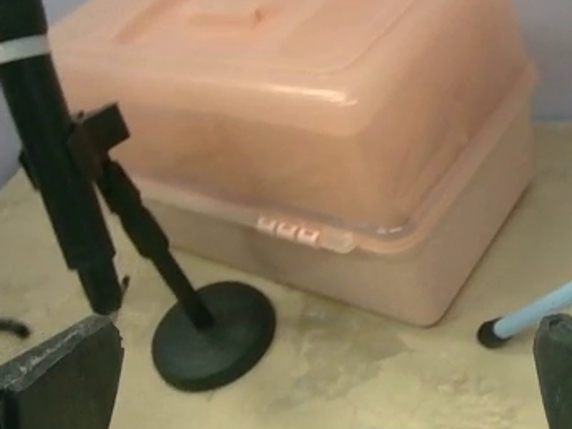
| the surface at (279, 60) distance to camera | 18.6 inches. |
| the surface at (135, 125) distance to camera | 22.7 inches. |
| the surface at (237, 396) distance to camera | 21.8 inches. |
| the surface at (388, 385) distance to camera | 20.2 inches. |
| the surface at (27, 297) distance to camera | 29.8 inches. |
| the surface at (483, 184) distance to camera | 20.6 inches. |
